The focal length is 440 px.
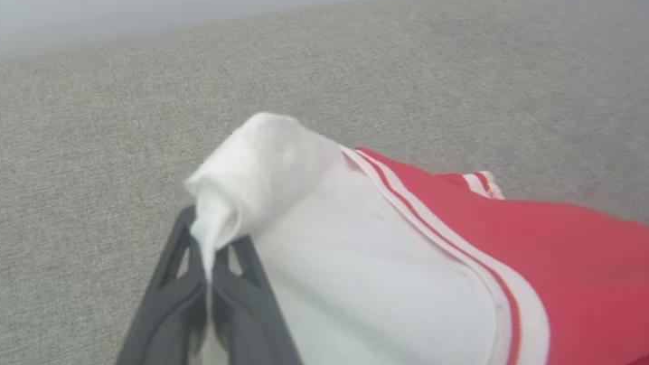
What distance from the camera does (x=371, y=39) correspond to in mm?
375

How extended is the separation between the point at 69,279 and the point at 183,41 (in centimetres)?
21.6

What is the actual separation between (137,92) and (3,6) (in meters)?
0.252

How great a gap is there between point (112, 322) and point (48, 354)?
0.099 feet

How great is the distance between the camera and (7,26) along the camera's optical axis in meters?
0.410

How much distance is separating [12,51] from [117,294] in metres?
0.392

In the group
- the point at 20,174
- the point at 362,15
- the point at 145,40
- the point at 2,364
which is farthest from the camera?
the point at 362,15

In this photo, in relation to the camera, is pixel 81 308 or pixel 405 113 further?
pixel 405 113

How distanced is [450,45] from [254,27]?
0.159 meters

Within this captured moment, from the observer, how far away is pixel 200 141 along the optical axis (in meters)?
0.267

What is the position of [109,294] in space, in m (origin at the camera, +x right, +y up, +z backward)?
(-0.102, -0.054, -0.197)

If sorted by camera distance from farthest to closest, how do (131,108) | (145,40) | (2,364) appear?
(145,40)
(131,108)
(2,364)

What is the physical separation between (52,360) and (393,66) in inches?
11.64

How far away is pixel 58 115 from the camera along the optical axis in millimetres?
263

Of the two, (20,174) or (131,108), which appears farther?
(131,108)

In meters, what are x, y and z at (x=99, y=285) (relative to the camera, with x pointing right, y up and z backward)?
(-0.107, -0.050, -0.198)

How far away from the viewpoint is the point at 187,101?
0.290 m

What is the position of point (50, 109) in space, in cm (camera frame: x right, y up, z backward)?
(-17.9, 4.9, -26.4)

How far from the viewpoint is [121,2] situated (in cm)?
45.6

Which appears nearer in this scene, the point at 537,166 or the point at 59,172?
the point at 59,172

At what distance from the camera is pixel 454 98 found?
1.112 feet

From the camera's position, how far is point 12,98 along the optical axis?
26.8 centimetres

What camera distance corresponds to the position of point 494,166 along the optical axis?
0.990 ft
